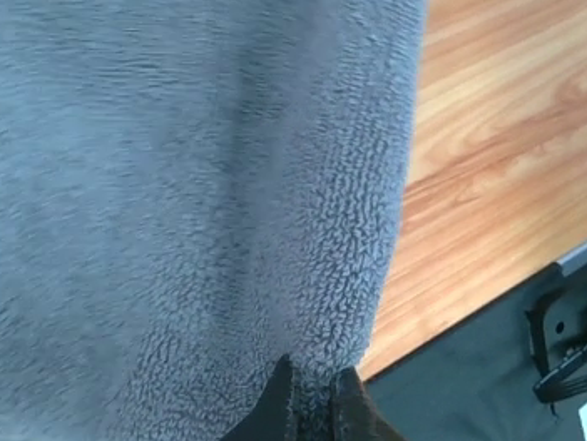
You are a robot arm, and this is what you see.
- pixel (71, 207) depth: 0.17 metres
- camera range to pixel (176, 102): 0.17 metres
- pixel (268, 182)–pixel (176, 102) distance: 0.03 metres
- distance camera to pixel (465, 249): 0.28 metres
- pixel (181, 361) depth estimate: 0.16 metres
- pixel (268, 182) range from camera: 0.16 metres
